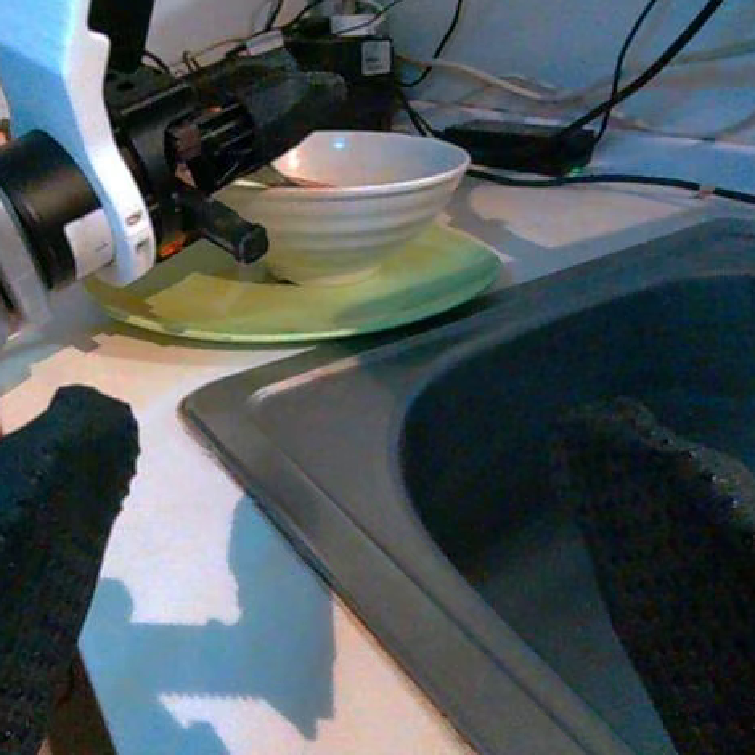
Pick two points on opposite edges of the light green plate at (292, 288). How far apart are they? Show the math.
Physical span ≈ 20.5 cm
Edges: (98, 301), (495, 276)
Span in pixels = √((495 − 98)² + (301 − 276)²) = 398 px
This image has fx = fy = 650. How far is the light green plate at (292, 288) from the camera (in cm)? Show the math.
Depth = focal length × physical span ÷ span in pixels = 650 × 20.5 ÷ 398 = 33.5 cm
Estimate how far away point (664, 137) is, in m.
0.513
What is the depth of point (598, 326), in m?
0.349
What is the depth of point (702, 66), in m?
0.468
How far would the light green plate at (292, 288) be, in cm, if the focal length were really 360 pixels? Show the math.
Depth = focal length × physical span ÷ span in pixels = 360 × 20.5 ÷ 398 = 18.5 cm
